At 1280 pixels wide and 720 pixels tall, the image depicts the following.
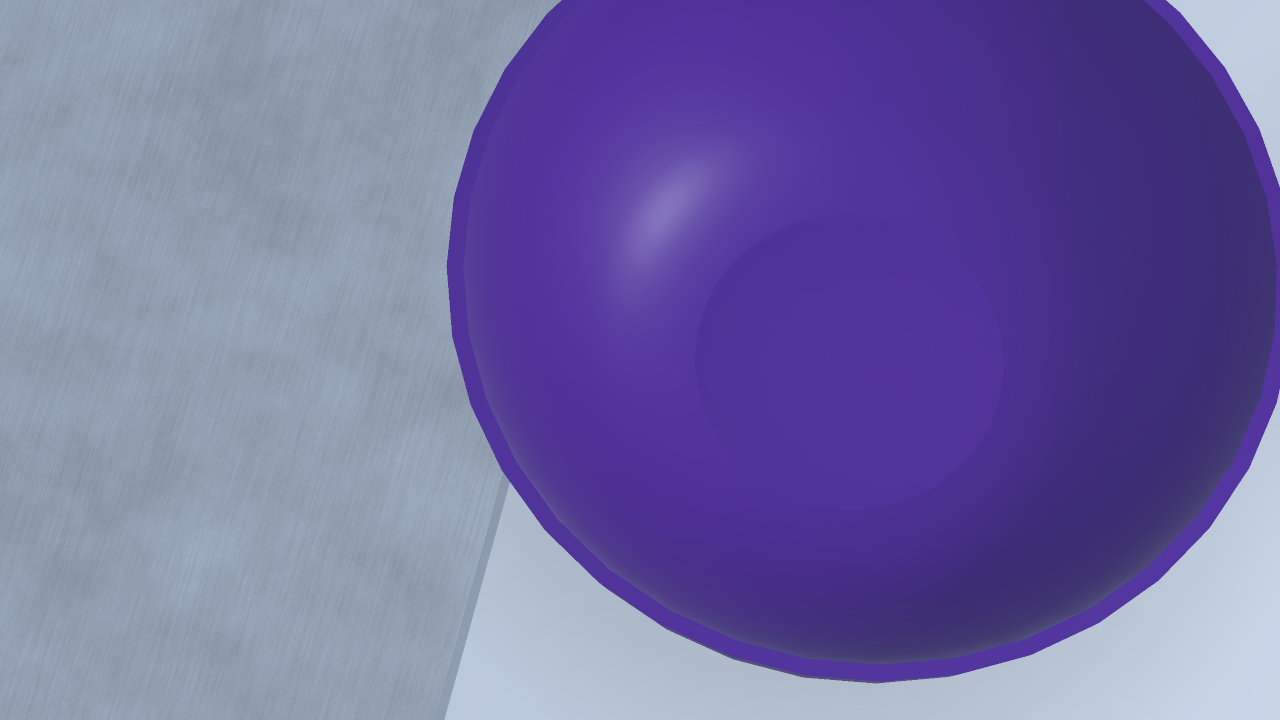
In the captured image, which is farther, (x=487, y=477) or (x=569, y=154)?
(x=487, y=477)

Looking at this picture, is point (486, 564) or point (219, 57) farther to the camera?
point (219, 57)

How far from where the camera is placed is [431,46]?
64.63 inches

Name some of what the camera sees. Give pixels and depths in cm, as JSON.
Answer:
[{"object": "bowl", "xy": [869, 314], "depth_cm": 66.5}]

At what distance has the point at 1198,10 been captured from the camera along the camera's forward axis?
68.9 centimetres

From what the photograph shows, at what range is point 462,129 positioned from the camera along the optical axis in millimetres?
1629

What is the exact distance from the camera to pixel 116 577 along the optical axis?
1.562 metres

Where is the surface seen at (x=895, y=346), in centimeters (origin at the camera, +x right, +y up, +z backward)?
(5.0, 0.3, -66.3)

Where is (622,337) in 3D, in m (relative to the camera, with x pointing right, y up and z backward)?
(-0.003, 0.004, -0.658)

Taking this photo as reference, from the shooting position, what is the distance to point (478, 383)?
60.0 centimetres

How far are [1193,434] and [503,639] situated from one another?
137 mm

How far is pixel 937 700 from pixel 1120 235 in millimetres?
96

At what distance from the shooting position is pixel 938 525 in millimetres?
651

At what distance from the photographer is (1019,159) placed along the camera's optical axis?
2.178 feet

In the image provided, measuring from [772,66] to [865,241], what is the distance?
0.040 m

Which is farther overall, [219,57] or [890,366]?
[219,57]

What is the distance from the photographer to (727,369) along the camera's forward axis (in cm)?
66.1

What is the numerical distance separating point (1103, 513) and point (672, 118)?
0.372ft
